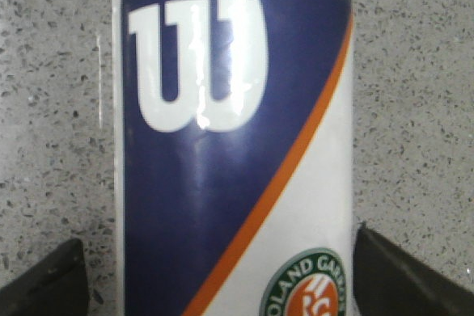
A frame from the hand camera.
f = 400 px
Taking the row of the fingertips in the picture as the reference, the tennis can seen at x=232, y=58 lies above it.
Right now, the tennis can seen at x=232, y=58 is 64 mm from the gripper tips.
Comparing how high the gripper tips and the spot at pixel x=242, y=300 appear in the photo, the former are higher.
